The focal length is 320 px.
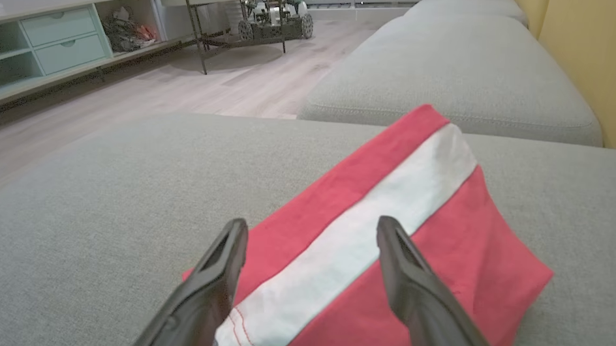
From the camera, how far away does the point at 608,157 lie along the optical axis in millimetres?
348

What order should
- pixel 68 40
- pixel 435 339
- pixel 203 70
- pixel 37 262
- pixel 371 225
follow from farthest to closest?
pixel 203 70 > pixel 68 40 > pixel 37 262 > pixel 371 225 > pixel 435 339

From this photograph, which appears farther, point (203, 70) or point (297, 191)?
point (203, 70)

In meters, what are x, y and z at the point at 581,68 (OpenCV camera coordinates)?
(0.628, -0.240, 0.742)

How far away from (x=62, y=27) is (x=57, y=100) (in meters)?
0.444

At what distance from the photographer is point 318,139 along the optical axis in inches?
17.00

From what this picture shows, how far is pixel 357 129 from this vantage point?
448 millimetres

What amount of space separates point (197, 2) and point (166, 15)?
59.5cm

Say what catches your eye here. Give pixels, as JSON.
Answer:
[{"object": "garment", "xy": [372, 245]}]

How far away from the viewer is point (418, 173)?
0.582ft

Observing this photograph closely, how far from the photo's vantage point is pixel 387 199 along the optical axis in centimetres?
17.5

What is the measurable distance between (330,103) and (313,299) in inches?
22.15

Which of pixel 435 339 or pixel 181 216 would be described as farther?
pixel 181 216

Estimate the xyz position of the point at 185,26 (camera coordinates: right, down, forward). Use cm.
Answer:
(-100.2, -119.9, 271.7)

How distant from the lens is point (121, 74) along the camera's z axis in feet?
8.117

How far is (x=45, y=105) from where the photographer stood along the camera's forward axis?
78.16 inches

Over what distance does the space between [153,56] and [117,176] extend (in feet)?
9.685

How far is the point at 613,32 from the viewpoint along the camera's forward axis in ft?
2.039
